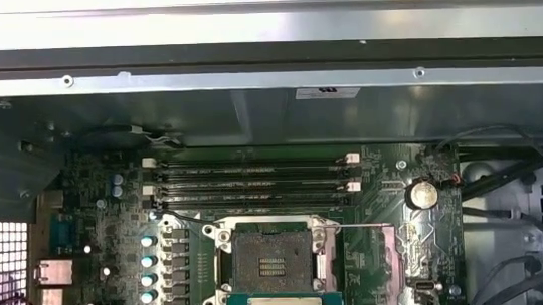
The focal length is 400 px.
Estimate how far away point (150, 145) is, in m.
0.297
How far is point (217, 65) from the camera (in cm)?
15.6
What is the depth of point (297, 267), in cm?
29.2
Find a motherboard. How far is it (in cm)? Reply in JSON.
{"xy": [166, 233], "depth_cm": 29.9}
